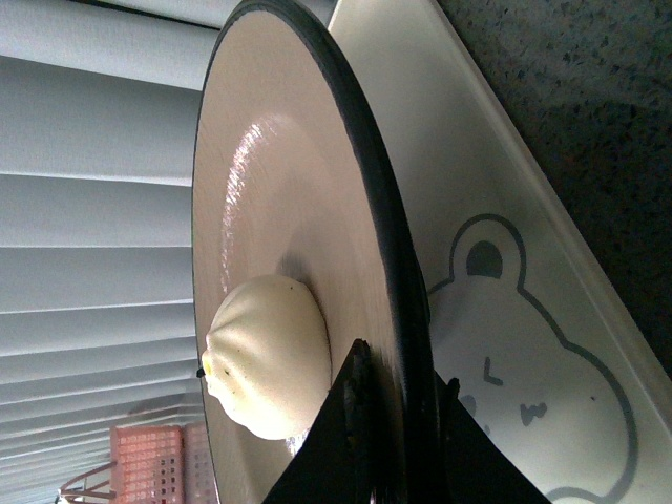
### which one closer to camera, the surface at <436, 63> or the surface at <594, 113>?
surface at <594, 113>

### Estimate the camera's range to the surface at <339, 100>. (Unit: meters) Leave out the unit.
0.076

### Find the real distance, not the image one, between the surface at <300, 207> and the surface at <448, 93>. (Unit: meters) Leave out the unit.
0.072

### What's the distance to the surface at <368, 169> from the camera position? (Unit: meters) Leave out the unit.
0.070

